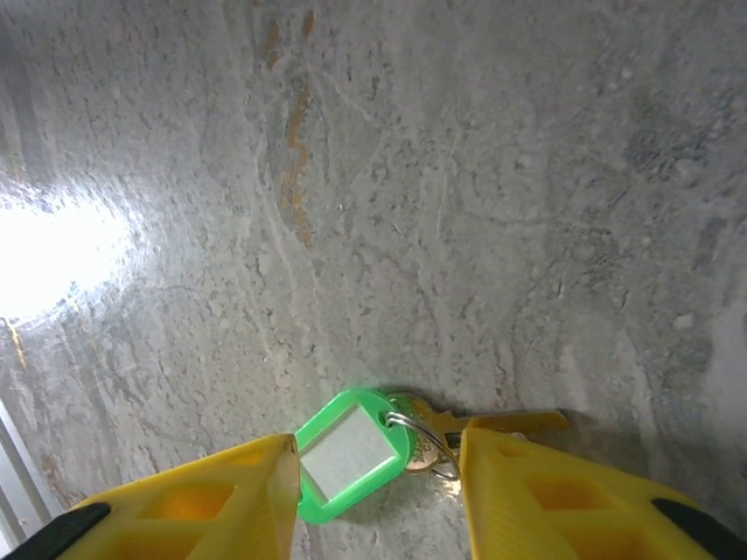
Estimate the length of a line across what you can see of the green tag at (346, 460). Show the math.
True size ≈ 2.2 cm
Endpoints: (315, 414), (368, 493)
Apparent size = √((368 − 315)² + (493 − 414)²) = 95 px
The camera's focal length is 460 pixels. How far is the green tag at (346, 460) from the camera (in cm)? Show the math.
Distance = focal length × true size / apparent size = 460 × 2.2 / 95 = 10.7 cm
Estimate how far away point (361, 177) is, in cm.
9.4
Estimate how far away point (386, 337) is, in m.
0.099
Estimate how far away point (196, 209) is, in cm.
11.5
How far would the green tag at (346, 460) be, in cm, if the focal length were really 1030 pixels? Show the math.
Distance = focal length × true size / apparent size = 1030 × 2.2 / 95 = 23.9 cm
